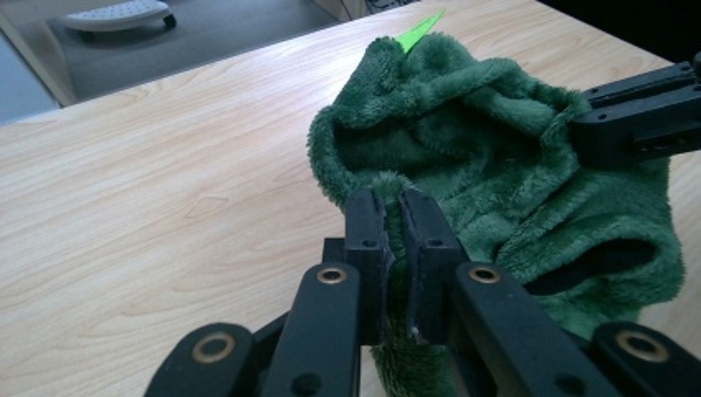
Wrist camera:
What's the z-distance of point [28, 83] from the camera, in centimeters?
103.1 cm
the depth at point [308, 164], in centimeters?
29.5 cm
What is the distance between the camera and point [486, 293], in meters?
0.063 m
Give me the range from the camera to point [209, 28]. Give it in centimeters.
153.8 cm
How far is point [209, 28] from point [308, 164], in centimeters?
154.0 cm
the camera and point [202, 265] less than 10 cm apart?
no
